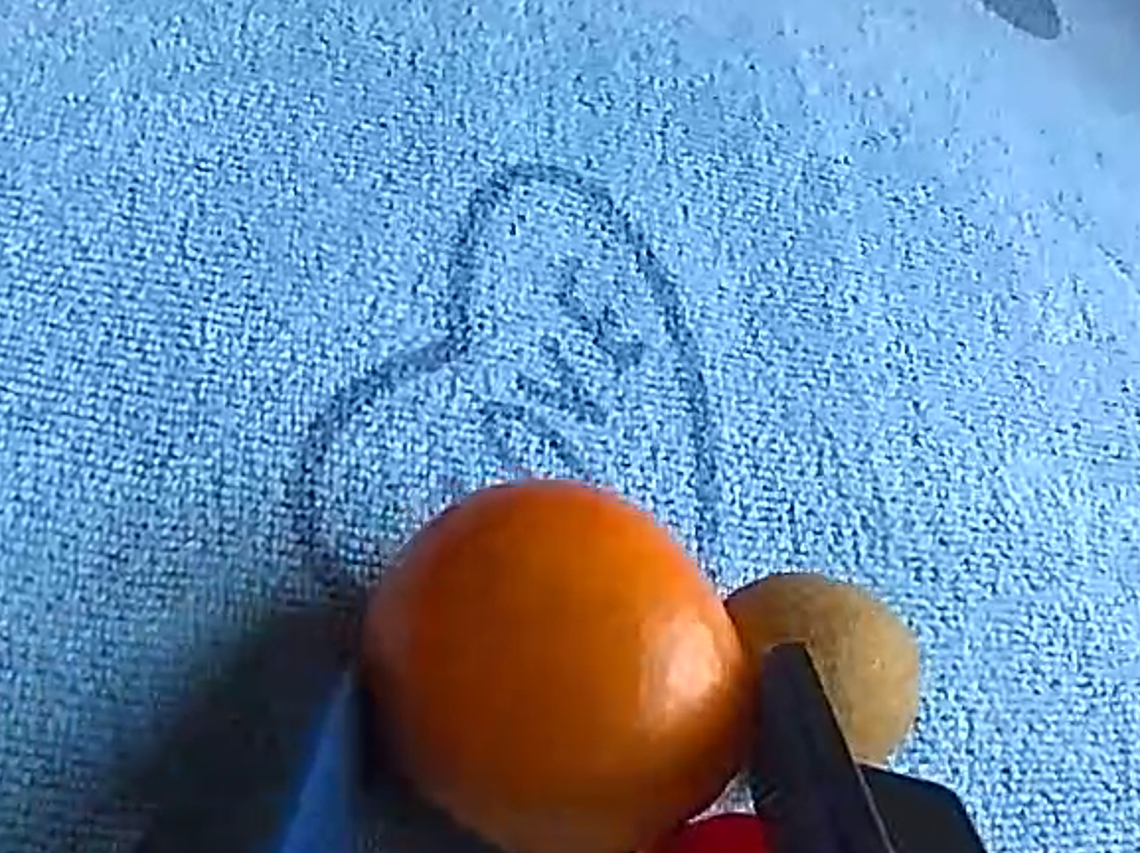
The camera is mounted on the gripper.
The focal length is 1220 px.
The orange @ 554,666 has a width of 3.5 centimetres.
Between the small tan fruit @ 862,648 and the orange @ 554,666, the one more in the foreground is the orange.
